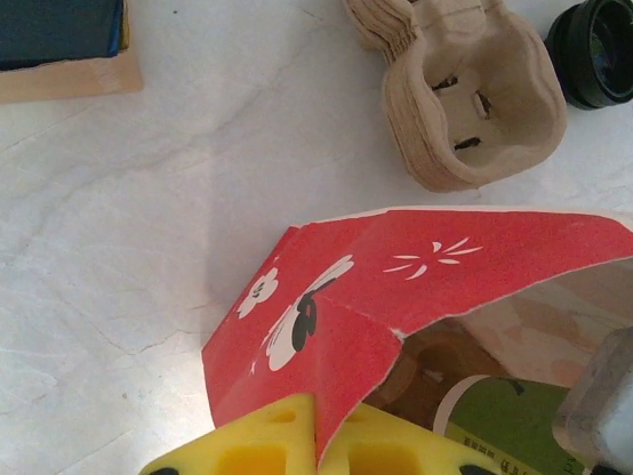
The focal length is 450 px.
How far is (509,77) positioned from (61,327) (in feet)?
1.141

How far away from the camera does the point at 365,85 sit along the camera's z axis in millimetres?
359

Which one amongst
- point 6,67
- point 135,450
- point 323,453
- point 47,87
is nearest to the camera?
point 323,453

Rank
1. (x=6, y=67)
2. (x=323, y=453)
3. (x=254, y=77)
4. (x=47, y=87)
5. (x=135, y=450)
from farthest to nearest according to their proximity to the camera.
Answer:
(x=254, y=77), (x=135, y=450), (x=47, y=87), (x=6, y=67), (x=323, y=453)

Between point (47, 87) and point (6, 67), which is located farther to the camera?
point (47, 87)

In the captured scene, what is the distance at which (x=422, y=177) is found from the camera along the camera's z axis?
1.004 ft

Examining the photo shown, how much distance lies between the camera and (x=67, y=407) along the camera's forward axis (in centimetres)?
29.0

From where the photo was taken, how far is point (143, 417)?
0.301 metres

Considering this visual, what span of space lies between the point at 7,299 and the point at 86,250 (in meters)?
0.057

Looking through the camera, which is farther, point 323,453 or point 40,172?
point 40,172

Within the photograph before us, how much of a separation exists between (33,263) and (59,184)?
2.16 inches

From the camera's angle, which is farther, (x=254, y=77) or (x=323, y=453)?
(x=254, y=77)

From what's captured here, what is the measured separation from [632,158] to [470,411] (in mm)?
342

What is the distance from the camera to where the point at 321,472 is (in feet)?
0.200

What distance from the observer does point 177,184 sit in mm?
317

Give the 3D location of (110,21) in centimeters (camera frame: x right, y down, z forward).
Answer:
(-12.0, -12.6, 26.0)

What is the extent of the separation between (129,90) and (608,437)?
0.323 m

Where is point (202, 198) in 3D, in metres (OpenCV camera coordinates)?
(-0.081, -0.028, 0.321)

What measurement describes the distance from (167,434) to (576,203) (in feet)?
1.278

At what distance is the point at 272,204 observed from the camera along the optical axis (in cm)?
33.4

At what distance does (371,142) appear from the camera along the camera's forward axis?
1.173ft

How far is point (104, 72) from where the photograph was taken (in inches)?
10.74

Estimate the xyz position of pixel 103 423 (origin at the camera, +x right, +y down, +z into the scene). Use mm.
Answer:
(-143, 124, 295)
